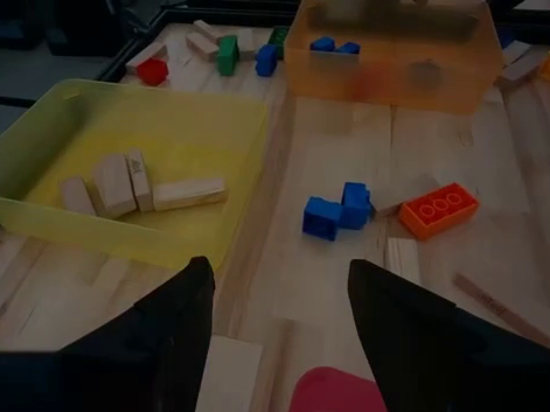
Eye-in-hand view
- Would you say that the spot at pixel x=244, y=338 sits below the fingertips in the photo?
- Yes.
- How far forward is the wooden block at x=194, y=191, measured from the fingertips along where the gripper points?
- Approx. 27.1 cm.
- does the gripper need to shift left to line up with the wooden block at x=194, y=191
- Yes.
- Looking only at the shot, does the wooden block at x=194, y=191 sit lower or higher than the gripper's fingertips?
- Higher.
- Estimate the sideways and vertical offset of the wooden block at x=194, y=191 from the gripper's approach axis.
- Left by 7.0 cm and down by 5.5 cm.
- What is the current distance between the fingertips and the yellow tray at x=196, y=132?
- Approx. 36.2 cm.
